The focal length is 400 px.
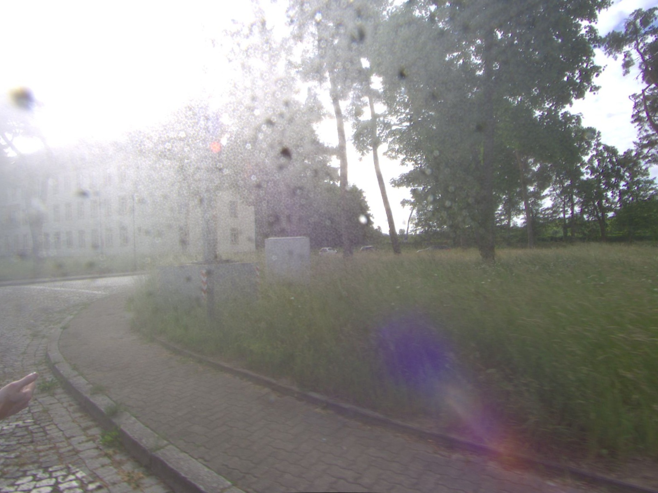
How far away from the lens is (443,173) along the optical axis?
16.8m

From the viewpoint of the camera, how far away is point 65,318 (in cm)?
930

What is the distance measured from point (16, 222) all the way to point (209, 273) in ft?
235

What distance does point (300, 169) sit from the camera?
11.8 meters

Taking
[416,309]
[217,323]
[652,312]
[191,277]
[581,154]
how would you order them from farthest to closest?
[581,154], [191,277], [217,323], [416,309], [652,312]

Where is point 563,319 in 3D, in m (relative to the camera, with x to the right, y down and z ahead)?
(2.08, 0.63, 3.55)

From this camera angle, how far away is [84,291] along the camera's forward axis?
15.7 metres

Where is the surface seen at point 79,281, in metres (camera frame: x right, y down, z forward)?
(-12.67, 1.70, 20.52)

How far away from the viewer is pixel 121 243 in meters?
47.7

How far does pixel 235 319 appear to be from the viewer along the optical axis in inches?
226

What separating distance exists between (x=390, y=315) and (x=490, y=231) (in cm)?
1375

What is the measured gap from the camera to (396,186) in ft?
60.8

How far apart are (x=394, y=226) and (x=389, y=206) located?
5.45 feet

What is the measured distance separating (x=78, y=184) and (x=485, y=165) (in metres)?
52.4

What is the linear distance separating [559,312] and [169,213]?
47447mm

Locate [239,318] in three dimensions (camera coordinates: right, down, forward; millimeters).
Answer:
(-1396, 1076, 6283)

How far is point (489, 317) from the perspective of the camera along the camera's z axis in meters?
3.68

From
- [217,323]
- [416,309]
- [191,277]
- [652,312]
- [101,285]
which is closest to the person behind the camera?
[652,312]

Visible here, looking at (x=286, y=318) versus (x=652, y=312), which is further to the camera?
(x=286, y=318)

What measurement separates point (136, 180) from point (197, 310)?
4492 centimetres

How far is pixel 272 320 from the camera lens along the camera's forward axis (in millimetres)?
5679

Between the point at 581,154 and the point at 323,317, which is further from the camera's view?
the point at 581,154

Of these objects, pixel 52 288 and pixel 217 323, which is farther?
pixel 52 288
